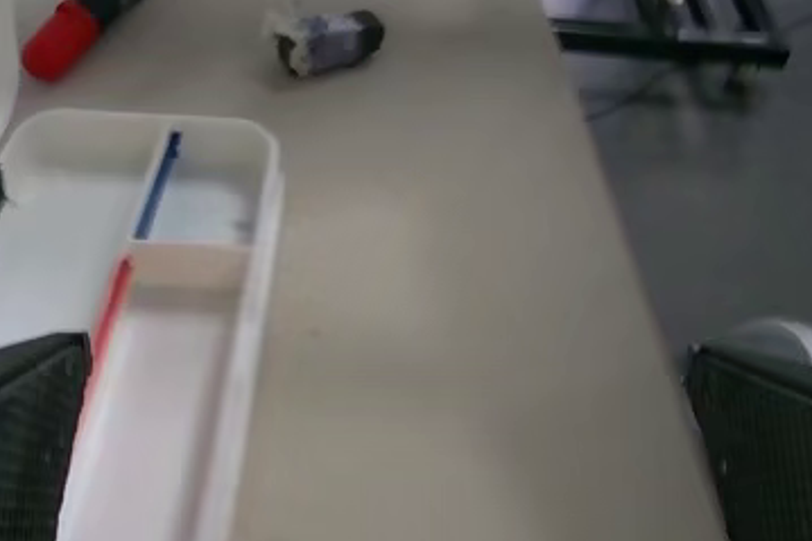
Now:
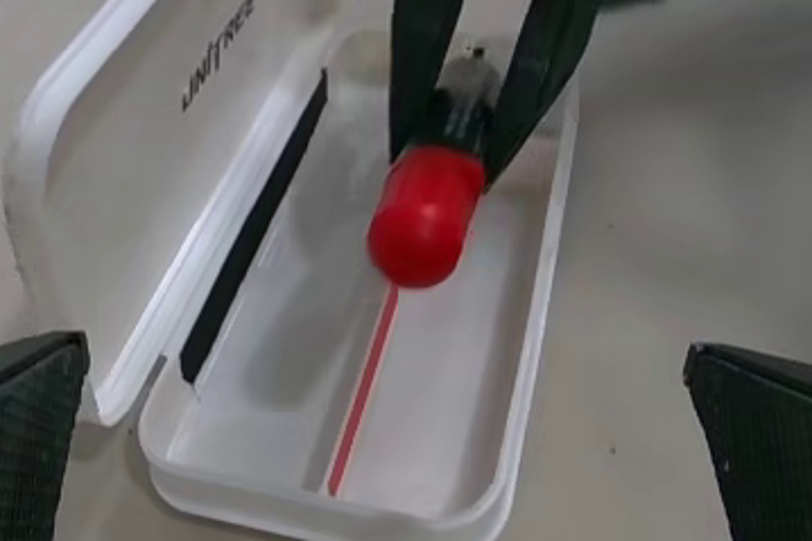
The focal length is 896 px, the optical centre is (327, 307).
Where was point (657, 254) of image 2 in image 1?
[362, 361]
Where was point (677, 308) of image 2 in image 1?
[382, 424]
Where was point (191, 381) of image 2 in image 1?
out of view
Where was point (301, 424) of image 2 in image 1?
out of view
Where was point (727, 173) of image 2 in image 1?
[431, 264]
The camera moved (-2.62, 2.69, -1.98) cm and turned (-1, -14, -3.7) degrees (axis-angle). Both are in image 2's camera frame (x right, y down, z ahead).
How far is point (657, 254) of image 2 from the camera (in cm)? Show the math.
Match in image 1: (362, 361)
Lens distortion: small
With the camera's turn undone = (362, 361) rotated by (1, 14, 3.7) degrees = (584, 357)
Shift in y = 357 - 254 = 103 px
Pixels from centre = 357 - 307 = 50 px
Depth = (focal length * move down - pixels from centre * move ahead) / shift = (896 * 2.69 - 50 * (-1.98)) / 103 = (2410.24 - (-99)) / 103 = 2509.24 / 103 = 24.4 cm
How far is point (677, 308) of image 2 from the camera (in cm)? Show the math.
Match in image 1: (382, 424)
Lens distortion: small
With the camera's turn undone = (382, 424) rotated by (1, 14, 3.7) degrees = (601, 424)
Shift in y = 424 - 308 = 116 px
Pixels from centre = 424 - 307 = 117 px
Depth = (focal length * move down - pixels from centre * move ahead) / shift = (896 * 2.69 - 117 * (-1.98)) / 116 = (2410.24 - (-231.66)) / 116 = 2641.9 / 116 = 22.8 cm
